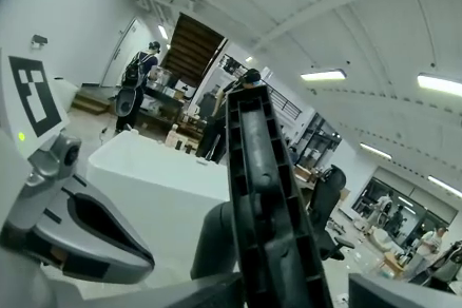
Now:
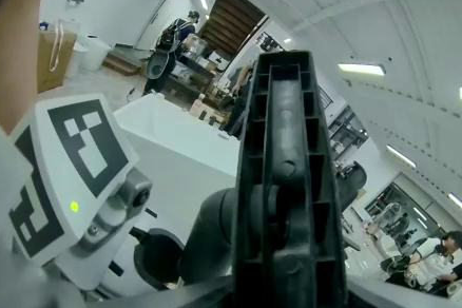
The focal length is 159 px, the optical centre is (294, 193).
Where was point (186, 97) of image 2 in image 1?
[158, 129]
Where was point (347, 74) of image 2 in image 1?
[311, 83]
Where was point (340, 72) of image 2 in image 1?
[303, 82]
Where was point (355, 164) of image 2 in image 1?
[333, 167]
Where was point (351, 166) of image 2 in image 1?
[330, 169]
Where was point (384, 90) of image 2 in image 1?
[347, 92]
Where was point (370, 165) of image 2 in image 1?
[348, 165]
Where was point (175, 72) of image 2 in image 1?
[144, 105]
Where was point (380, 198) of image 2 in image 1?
[364, 195]
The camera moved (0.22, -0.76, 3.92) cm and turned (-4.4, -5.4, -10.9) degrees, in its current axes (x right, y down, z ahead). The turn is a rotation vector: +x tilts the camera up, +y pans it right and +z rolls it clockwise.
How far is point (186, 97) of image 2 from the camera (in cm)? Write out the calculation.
Same point in image 1: (158, 129)
Lens distortion: too large to triangulate
Depth by eye ≈ 281.2 cm
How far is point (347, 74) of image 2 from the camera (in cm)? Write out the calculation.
Same point in image 1: (311, 83)
Lens distortion: too large to triangulate
Depth by eye ≈ 338.7 cm
